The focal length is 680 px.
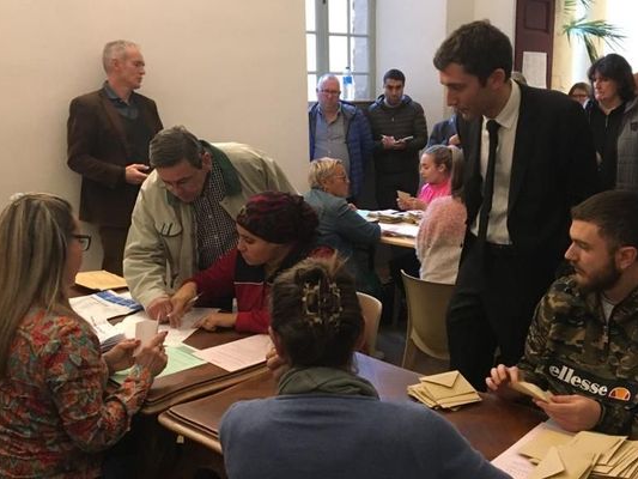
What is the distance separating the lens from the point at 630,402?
147 cm

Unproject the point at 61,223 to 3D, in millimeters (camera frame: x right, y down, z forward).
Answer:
(-606, -38, 1624)

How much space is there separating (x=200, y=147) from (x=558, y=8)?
19.8ft

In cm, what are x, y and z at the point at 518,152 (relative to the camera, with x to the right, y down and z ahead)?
(61, -26, 206)

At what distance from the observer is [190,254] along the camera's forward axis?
8.42 ft

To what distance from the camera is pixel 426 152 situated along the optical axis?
4297 millimetres

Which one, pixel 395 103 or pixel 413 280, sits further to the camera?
pixel 395 103

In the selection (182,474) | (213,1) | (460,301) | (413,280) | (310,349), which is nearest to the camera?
(310,349)

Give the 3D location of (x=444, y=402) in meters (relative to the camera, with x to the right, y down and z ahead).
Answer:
(0.29, 0.38, 1.59)

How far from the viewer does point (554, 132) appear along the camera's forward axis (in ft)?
6.67

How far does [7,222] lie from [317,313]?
2.83ft

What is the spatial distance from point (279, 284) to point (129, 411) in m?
0.70

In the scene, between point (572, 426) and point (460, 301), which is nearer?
point (572, 426)

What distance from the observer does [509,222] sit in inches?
82.6

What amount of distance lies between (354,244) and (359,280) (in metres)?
0.22

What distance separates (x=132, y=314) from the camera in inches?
94.8

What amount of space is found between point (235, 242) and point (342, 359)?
1.47 meters

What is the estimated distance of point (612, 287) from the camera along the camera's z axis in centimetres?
156

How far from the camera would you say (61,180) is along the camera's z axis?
3.92 m

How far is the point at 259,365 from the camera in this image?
1949 mm

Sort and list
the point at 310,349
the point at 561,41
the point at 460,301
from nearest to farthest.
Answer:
the point at 310,349
the point at 460,301
the point at 561,41

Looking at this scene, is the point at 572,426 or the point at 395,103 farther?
the point at 395,103

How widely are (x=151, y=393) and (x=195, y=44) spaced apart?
122 inches
